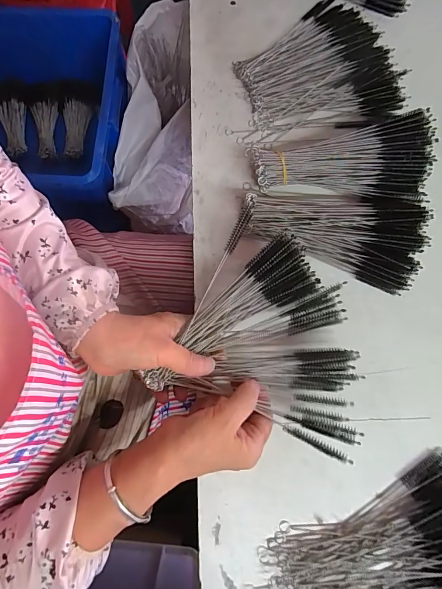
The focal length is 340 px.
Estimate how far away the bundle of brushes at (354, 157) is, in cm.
40.4
